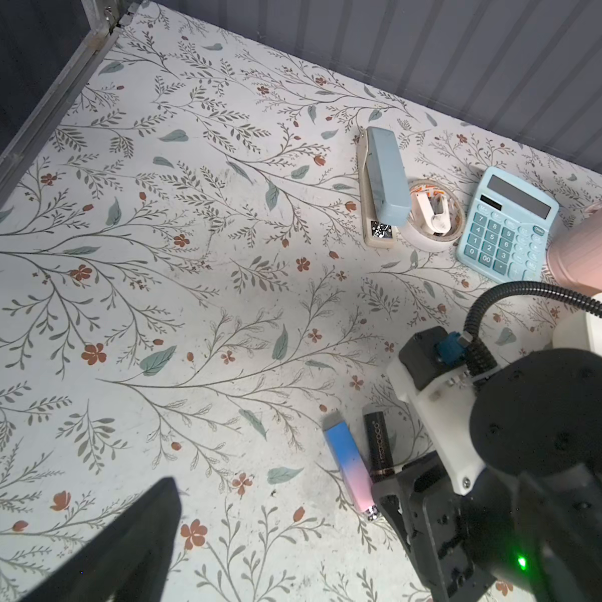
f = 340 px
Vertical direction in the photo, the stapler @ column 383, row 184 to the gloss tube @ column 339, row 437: down.
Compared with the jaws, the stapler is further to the right in the image.
